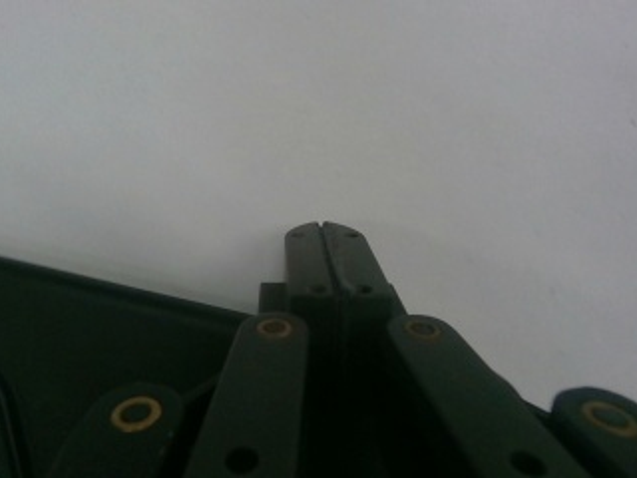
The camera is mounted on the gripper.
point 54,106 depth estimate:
4.6in
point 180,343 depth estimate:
3.5in
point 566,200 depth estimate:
4.6in
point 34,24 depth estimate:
4.7in
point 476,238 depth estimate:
4.5in
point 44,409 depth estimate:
3.3in
